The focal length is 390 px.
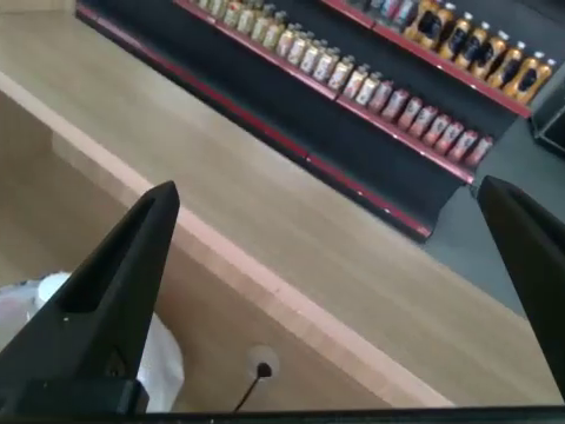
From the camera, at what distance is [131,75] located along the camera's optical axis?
48.3cm

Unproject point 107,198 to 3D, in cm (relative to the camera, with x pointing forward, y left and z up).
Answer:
(65.6, 29.7, 2.2)

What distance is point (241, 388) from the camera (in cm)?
49.9

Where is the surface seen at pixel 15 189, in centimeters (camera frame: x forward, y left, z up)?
(61.0, 41.9, 3.6)

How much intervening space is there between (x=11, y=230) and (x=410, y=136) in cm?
166.1

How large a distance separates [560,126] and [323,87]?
3223mm

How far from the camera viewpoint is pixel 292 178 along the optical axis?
1.415 feet

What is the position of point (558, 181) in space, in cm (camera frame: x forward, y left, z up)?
(330.1, -244.2, 26.5)

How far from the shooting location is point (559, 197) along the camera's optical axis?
10.067 feet

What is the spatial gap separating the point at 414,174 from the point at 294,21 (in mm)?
1065

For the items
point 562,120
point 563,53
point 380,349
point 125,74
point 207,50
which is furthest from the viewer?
point 562,120

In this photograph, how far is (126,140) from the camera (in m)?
0.385

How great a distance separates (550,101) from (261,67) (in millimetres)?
3419

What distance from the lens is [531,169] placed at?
3311mm

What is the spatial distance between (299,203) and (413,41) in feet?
5.295

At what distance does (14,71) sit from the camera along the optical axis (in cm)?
41.4

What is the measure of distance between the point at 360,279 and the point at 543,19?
5.569ft

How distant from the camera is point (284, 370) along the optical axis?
536 mm

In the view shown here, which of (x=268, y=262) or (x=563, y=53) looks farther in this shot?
(x=563, y=53)

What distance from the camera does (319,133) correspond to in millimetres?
2185

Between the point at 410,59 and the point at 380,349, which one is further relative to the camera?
the point at 410,59

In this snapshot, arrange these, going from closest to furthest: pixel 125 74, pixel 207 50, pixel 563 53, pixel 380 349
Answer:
pixel 380 349 → pixel 125 74 → pixel 563 53 → pixel 207 50

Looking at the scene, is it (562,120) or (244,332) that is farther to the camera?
(562,120)
